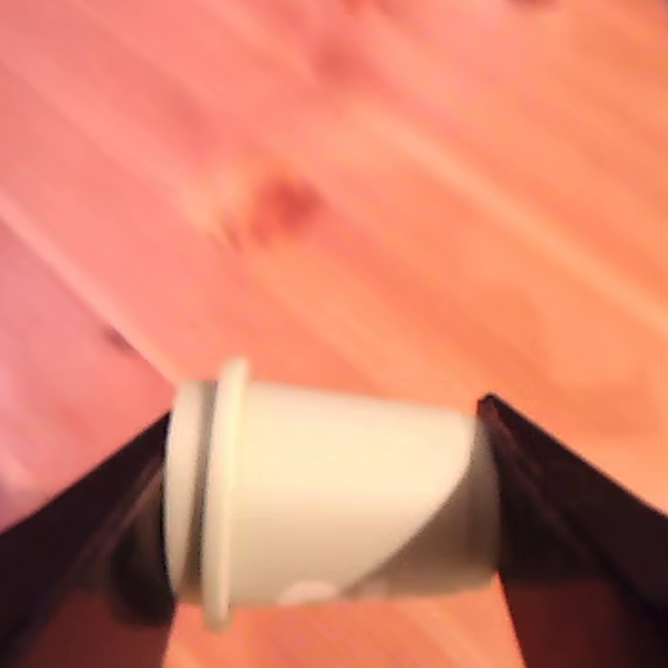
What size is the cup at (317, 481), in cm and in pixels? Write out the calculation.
Physical span ≈ 4.3 cm
Endpoints: (165, 505), (490, 454)
Span in pixels = sqrt((490 - 165)^2 + (505 - 454)^2) = 329 px
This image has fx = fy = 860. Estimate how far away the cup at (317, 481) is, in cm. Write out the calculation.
Depth = focal length * physical span / span in pixels = 860 * 4.3 / 329 = 11.2 cm
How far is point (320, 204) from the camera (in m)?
0.31
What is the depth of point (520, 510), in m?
0.10
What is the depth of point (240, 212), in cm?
30.5
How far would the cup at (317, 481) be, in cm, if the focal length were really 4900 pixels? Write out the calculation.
Depth = focal length * physical span / span in pixels = 4900 * 4.3 / 329 = 64.0 cm
